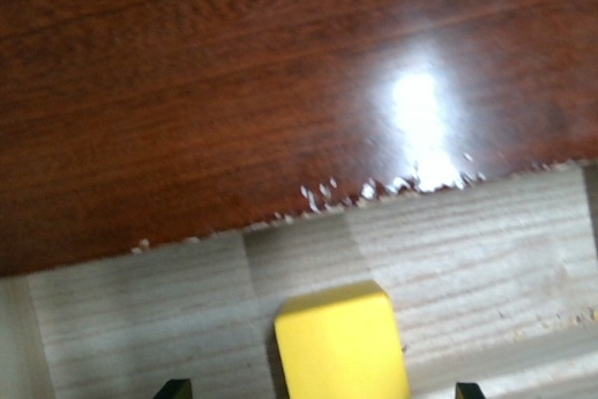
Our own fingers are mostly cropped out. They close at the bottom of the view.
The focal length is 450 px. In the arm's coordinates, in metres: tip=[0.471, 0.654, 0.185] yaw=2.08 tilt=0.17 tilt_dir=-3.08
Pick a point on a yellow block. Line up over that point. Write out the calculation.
Yellow block: at (337, 333)
Going straight down, the gripper lands at: (326, 375)
Offset right in the picture ~ 0.004 m
Offset up in the picture ~ 0.017 m
Picture right, in the arm's axes = (cos(yaw), sin(yaw)) = (cos(2.08), sin(2.08)) = (-0.487, 0.873)
Picture up, in the arm's axes = (-sin(yaw), cos(yaw)) = (-0.873, -0.487)
Move = offset right * picture right + offset up * picture up = 0.004 * (-0.487, 0.873) + 0.017 * (-0.873, -0.487) = (-0.017, -0.005) m
New position = tip + move = (0.471, 0.654) + (-0.017, -0.005) = (0.454, 0.649) m
Length of the move = sqrt((-0.017)**2 + (-0.005)**2) = 0.018 m
Lined up before moving (within 0.02 m)? 0.018 < 0.02, so yes
